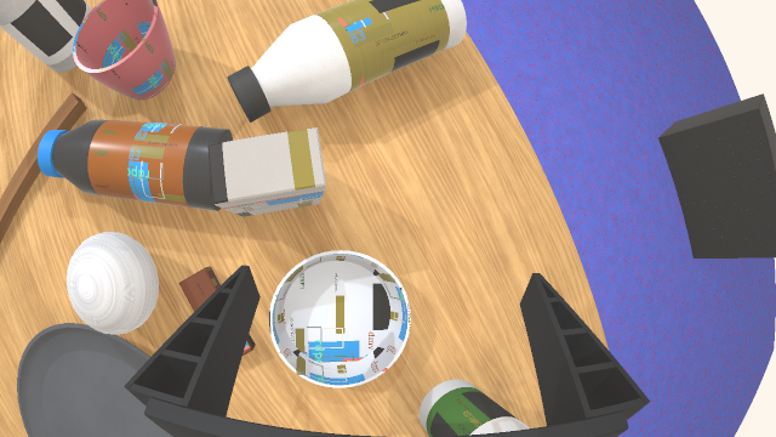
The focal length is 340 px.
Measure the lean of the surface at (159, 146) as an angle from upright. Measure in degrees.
about 78°
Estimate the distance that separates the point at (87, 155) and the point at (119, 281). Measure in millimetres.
about 70mm
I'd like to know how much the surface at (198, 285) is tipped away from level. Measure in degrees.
about 0°
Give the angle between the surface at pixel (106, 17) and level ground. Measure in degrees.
about 86°
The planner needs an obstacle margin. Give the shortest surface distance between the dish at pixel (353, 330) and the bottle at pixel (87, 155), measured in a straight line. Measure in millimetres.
about 51mm
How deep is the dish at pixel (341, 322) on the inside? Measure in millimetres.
about 20mm
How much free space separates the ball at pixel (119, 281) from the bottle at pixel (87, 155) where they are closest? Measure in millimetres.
about 19mm
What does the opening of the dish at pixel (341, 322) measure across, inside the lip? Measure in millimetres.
about 74mm
